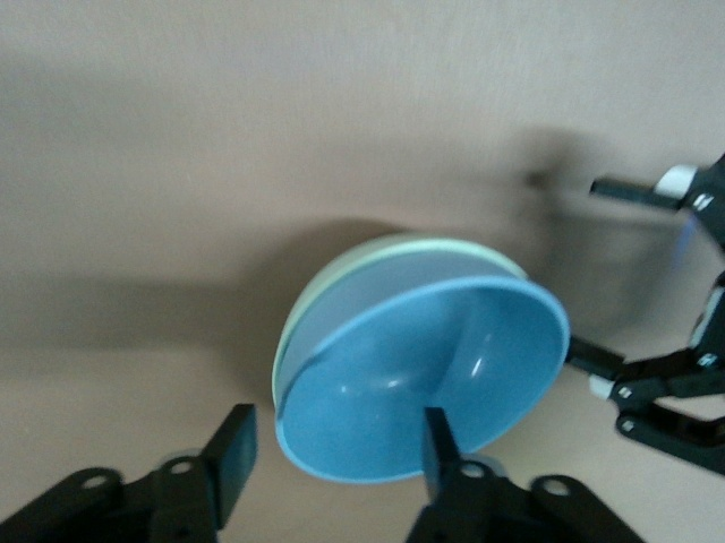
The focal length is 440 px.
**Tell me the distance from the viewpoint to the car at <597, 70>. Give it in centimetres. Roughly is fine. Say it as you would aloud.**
car not found

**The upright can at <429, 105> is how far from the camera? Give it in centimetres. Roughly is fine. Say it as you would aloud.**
not found

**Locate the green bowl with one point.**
<373, 249>

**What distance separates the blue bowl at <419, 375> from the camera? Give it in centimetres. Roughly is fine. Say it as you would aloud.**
twenty-five centimetres

